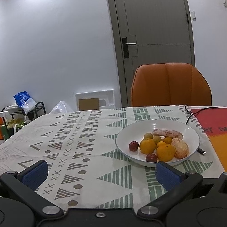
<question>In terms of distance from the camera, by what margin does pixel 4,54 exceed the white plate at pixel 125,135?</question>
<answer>Taking the white plate at pixel 125,135 as the reference, pixel 4,54 is farther away by 1.44 meters.</answer>
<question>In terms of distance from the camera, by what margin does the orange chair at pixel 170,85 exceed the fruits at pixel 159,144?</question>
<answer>Taking the fruits at pixel 159,144 as the reference, the orange chair at pixel 170,85 is farther away by 0.56 meters.</answer>
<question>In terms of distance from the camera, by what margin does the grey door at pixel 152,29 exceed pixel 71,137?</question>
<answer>Taking pixel 71,137 as the reference, the grey door at pixel 152,29 is farther away by 1.15 meters.</answer>
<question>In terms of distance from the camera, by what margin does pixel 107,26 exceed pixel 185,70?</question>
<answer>Taking pixel 185,70 as the reference, pixel 107,26 is farther away by 0.78 meters.</answer>
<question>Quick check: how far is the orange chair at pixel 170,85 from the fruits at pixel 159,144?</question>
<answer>The orange chair at pixel 170,85 and the fruits at pixel 159,144 sit about 0.64 meters from each other.</answer>
